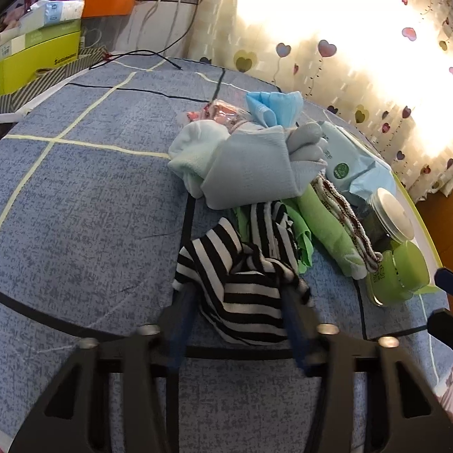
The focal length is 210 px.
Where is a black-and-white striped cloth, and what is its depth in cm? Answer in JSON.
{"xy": [244, 279], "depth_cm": 10.7}
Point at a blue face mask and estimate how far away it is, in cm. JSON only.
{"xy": [272, 105], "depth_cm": 18.1}
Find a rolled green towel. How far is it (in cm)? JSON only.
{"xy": [328, 227], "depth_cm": 16.6}
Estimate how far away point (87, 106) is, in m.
0.19
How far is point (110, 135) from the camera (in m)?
0.18
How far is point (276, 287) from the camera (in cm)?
10.6
